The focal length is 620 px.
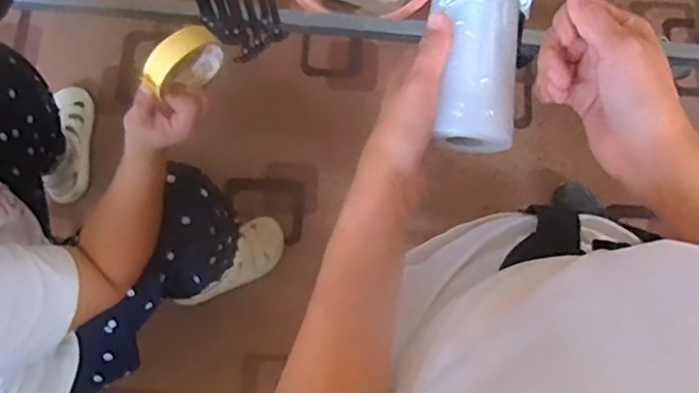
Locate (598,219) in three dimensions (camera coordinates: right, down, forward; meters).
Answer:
(0.170, 0.013, 0.423)

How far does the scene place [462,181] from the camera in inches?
53.15

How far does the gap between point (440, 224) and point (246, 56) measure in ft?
2.28

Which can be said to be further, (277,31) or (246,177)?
(246,177)

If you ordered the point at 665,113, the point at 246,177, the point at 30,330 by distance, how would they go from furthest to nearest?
the point at 246,177, the point at 30,330, the point at 665,113

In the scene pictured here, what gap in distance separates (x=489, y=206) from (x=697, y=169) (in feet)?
3.38

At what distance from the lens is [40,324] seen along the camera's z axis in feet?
2.48

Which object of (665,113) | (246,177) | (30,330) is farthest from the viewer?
(246,177)

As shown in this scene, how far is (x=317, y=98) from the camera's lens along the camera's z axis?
1373 millimetres

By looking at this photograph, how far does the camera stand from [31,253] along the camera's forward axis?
75.2 centimetres

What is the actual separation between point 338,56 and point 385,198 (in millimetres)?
1040

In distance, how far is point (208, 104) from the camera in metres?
1.31

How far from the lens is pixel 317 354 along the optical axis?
34.8 centimetres

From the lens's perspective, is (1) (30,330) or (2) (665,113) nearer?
(2) (665,113)

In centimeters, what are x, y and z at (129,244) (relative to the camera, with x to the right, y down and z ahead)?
(-27.7, 5.6, 80.2)

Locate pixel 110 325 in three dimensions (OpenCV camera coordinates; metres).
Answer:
(-0.342, 0.179, 0.929)

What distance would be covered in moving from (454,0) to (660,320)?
9.10 inches

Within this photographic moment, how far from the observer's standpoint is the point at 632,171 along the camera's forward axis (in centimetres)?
33.7

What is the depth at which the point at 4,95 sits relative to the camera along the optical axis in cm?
97.4

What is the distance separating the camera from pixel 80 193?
138.5 cm

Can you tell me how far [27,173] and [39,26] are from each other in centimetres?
58.3

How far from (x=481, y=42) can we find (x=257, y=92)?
3.332ft

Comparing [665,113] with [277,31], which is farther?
[277,31]
